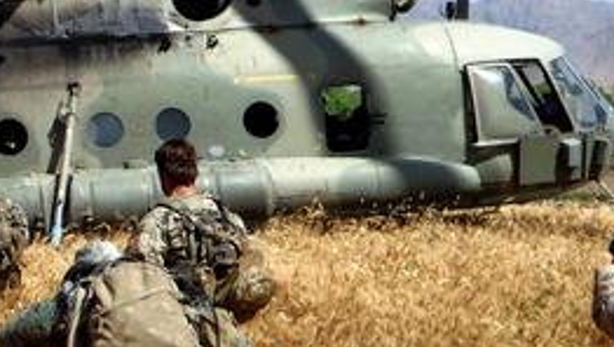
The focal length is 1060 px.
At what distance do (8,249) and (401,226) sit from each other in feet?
17.9

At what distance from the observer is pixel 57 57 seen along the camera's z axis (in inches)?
437

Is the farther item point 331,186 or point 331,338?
point 331,186

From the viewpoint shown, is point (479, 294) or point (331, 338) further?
point (479, 294)

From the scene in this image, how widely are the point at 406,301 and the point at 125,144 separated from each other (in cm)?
424

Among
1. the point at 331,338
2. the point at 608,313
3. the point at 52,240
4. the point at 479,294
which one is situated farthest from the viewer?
the point at 52,240

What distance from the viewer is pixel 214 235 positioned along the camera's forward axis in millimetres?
4804

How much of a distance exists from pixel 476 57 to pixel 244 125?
2.60 meters

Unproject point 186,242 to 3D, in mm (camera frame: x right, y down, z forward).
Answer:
(-539, 309, 4738)

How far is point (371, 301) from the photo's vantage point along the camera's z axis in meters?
7.98

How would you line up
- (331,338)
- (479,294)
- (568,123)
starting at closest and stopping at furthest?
(331,338), (479,294), (568,123)

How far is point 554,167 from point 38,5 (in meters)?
5.77

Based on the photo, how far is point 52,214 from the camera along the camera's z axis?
10400mm

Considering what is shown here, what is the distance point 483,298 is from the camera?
27.6ft

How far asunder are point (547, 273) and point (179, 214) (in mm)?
5454

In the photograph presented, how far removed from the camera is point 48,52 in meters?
11.1

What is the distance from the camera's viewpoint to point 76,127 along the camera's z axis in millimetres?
11049

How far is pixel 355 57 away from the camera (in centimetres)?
1150

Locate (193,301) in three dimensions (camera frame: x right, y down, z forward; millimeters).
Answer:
(-444, 500, 4139)

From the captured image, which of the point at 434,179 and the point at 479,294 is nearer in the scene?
the point at 479,294

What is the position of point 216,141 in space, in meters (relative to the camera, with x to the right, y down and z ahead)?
(-0.95, -0.33, 11.24)

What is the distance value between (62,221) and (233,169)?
1811 mm

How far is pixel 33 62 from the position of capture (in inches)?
436
